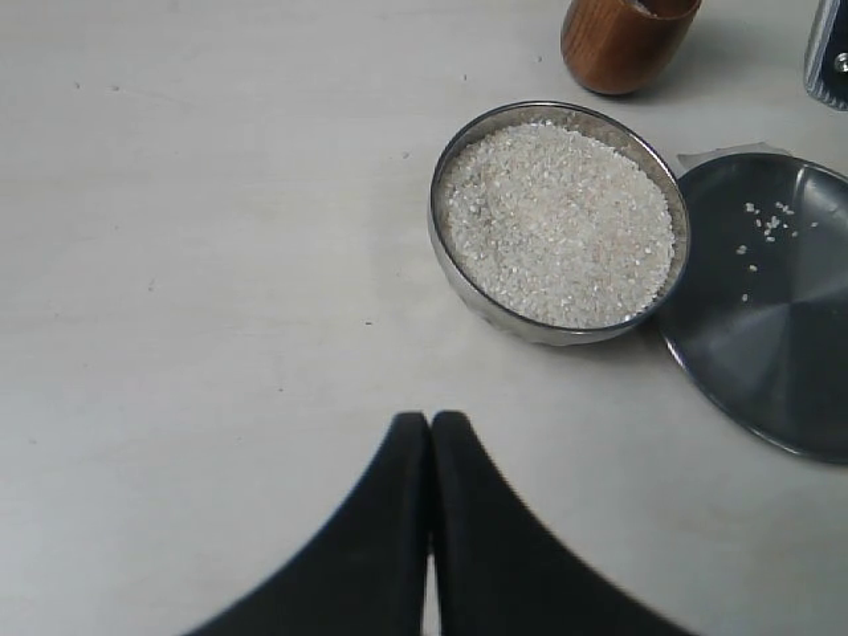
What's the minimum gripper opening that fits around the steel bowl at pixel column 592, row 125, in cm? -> 14.0 centimeters
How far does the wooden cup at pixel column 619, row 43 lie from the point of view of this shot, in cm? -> 40.4 centimeters
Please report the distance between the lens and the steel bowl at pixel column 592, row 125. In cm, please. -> 37.0 centimeters
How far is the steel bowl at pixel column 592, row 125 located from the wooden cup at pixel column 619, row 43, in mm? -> 72 millimeters
